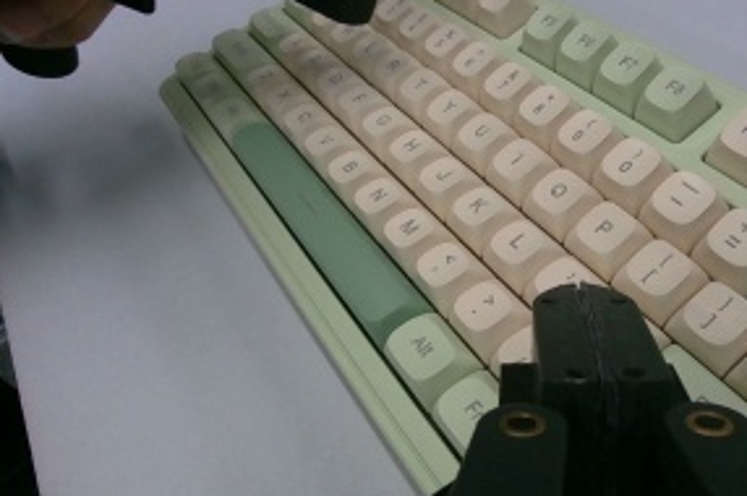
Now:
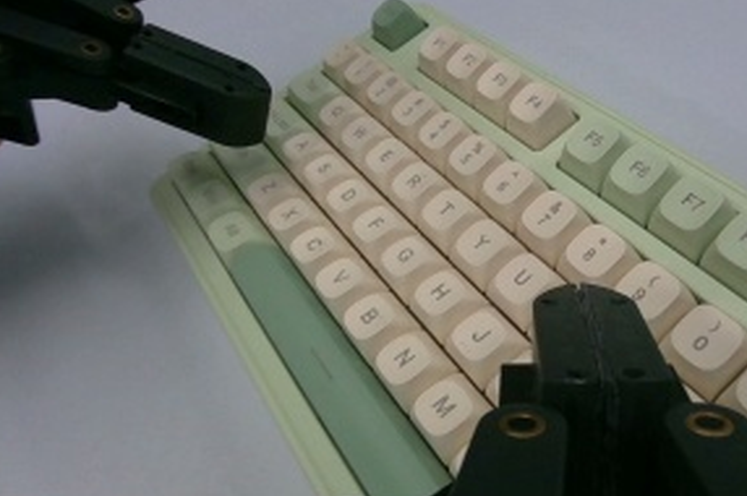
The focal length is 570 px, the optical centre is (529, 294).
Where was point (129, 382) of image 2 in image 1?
[141, 250]
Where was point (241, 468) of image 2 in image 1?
[239, 310]
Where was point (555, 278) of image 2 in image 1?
[509, 130]
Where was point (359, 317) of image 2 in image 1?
[341, 168]
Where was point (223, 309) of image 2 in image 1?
[224, 175]
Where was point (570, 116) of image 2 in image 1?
[532, 6]
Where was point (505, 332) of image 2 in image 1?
[464, 173]
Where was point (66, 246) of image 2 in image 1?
[83, 147]
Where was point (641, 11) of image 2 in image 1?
out of view
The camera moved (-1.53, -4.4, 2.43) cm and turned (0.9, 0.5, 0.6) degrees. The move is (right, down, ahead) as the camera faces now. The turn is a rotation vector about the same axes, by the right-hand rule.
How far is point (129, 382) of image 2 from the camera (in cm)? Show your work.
Same point in image 1: (141, 250)
Lens distortion: small
With the camera's turn undone = (141, 250) rotated by (-0.9, -0.5, -0.6) degrees = (134, 263)
Shift in y = 263 - 382 = -119 px
Pixels from centre = 263 - 294 = -31 px
Depth = (focal length × move down - pixels from centre × move ahead) / shift = (570 × (-4.4) - (-31) × 2.43) / (-119) = (-2508 - (-75.33)) / (-119) = -2432.67 / (-119) = 20.4 cm
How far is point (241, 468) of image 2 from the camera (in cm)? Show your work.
Same point in image 1: (239, 310)
Lens distortion: small
With the camera's turn undone = (239, 310) rotated by (-0.9, -0.5, -0.6) degrees = (233, 322)
Shift in y = 322 - 468 = -146 px
Pixels from centre = 322 - 294 = 28 px
Depth = (focal length × move down - pixels from centre × move ahead) / shift = (570 × (-4.4) - 28 × 2.43) / (-146) = (-2508 - 68.04) / (-146) = -2576.04 / (-146) = 17.6 cm
